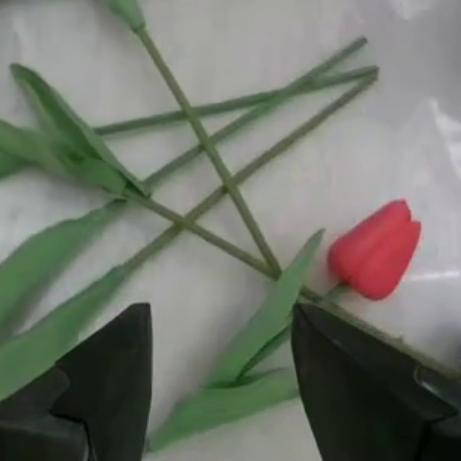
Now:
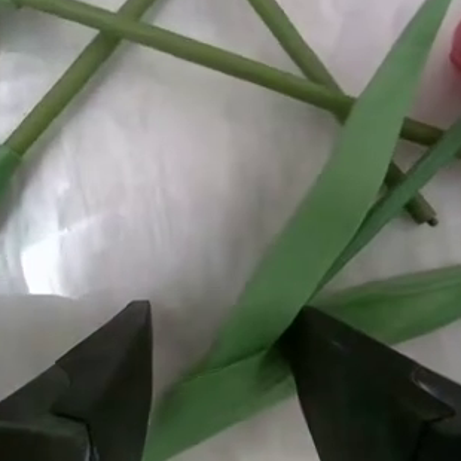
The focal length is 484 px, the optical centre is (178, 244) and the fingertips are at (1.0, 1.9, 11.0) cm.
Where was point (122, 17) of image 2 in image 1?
[186, 218]
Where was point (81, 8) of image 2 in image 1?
[167, 211]
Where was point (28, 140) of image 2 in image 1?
[133, 270]
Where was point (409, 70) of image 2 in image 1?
[305, 261]
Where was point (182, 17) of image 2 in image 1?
[212, 223]
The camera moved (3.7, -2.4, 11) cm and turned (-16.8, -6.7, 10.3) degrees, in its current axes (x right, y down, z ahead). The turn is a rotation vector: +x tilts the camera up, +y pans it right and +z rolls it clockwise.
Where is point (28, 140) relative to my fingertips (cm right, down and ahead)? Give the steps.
Match in image 1: (133, 270)
Lens distortion: small
Corrected for the turn = (133, 270) rotated by (16.8, 6.7, -10.3) degrees = (182, 129)
Disparity in x = 182 - 28 = 154 px
Pixels from centre = 182 - 178 = 4 px
Depth = (focal length · move right - pixels from centre · move ahead) / disparity = (484 · 3.7 - 4 · 11) / 154 = (1790.8 - 44) / 154 = 1746.8 / 154 = 11.3 cm
Right of the camera = (x - centre x) · depth / focal length = (28 - 178) · 11.3 / 484 = -3.5 cm
Down from the camera = (y - centre y) · depth / focal length = (140 - 244) · 11.3 / 484 = -2.4 cm
Offset = (right, down, depth) - fingertips = (-3.5, -2.4, 11.3) - (1.0, 1.9, 11.0) = (-4.5, -4.3, 0.3) cm
If I closed now, would that point be between the fingertips? no
